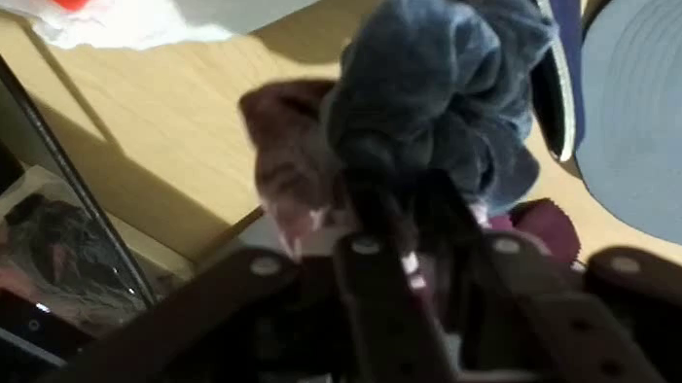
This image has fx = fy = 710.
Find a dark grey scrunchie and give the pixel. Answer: <429, 78>
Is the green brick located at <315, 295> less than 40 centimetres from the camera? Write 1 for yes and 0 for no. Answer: I can't find the green brick in this picture.
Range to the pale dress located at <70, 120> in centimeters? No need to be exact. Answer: The camera can't see the pale dress from here.
